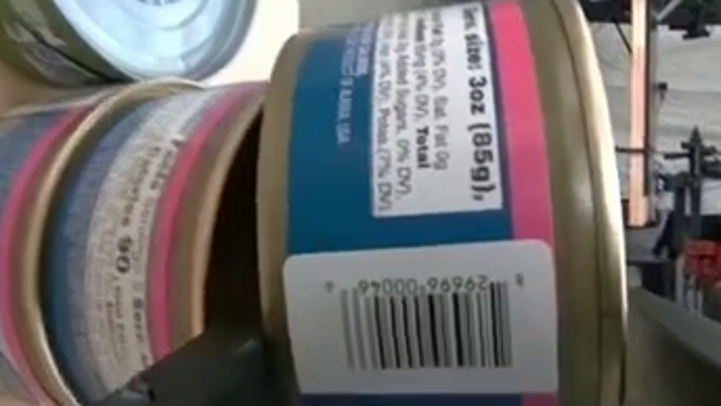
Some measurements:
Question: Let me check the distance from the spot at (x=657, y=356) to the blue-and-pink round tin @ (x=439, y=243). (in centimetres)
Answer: 3.3

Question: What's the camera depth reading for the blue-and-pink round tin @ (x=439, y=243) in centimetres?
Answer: 8.9

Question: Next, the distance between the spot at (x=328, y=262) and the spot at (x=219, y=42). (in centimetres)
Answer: 12.0

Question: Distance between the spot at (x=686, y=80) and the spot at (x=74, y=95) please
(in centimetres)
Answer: 378.5

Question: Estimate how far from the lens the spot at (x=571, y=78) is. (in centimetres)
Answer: 9.2

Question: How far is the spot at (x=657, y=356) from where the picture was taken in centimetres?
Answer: 8.9

